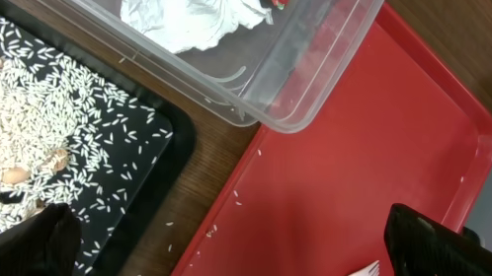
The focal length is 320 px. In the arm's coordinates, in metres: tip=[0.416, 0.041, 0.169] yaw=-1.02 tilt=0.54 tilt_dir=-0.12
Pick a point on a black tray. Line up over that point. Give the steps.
Black tray: pixel (160, 160)
Where the gripper would land: (155, 139)
Gap right in the image ≈ 0.004 m
Gap up in the image ≈ -0.018 m
Image right, in the arm's axes = (cos(yaw), sin(yaw)) = (cos(-1.02), sin(-1.02)) = (0.523, -0.852)
Image up, in the arm's axes = (-sin(yaw), cos(yaw)) = (0.852, 0.523)
Move = gap right * image right + gap up * image up = 0.004 * (0.523, -0.852) + (-0.018) * (0.852, 0.523) = (-0.013, -0.013) m
New position = tip + move = (0.416, 0.041) + (-0.013, -0.013) = (0.403, 0.028) m
Distance to move = sqrt((-0.013)^2 + (-0.013)^2) = 0.018 m
Lined up before the move (within 0.02 m)? 0.018 < 0.02, so yes
